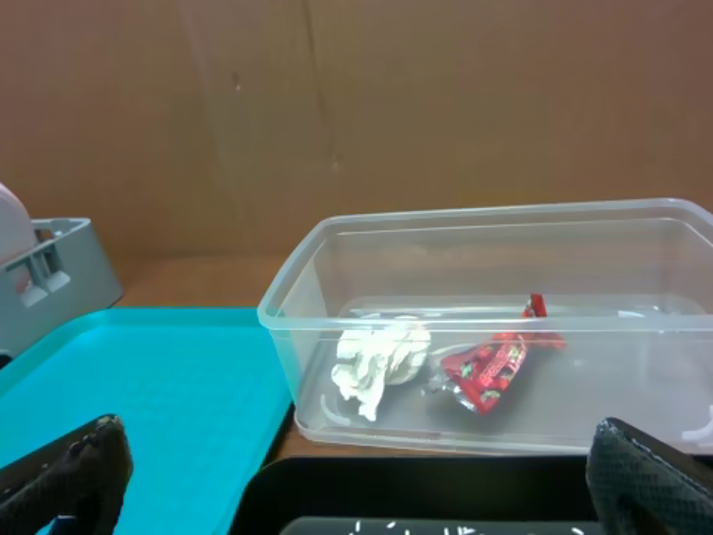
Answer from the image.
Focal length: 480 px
- What is the depth value of the spot at column 161, row 431? Report lengths in millimetres.
- It's roughly 375 mm from the lens.
- Compute the depth of the spot at column 382, row 390 in camera coordinates. Report lengths in millimetres.
- The spot at column 382, row 390 sits about 337 mm away.
- Along the viewing direction, how far away is the spot at column 308, row 333? Report lengths in millimetres.
- Roughly 300 mm.
- So how far away from us is the spot at column 520, row 427 in this picture? Report lengths in millimetres.
- Roughly 313 mm from the viewpoint.
- From the viewpoint of this shot, is the spot at column 329, row 344 under 200 mm away? Yes or no?
- no
- Estimate the true distance between the spot at column 308, row 333 and the spot at column 161, row 431. Report lengths in millimetres.
- 168 mm
- How far into the scene is the spot at column 389, row 159, counting from the camera? Report lengths in millimetres.
- 587 mm or so.
- What's the spatial distance between the spot at column 389, row 159 and the spot at column 382, row 390? Report lengths in millimetres.
- Looks like 332 mm.
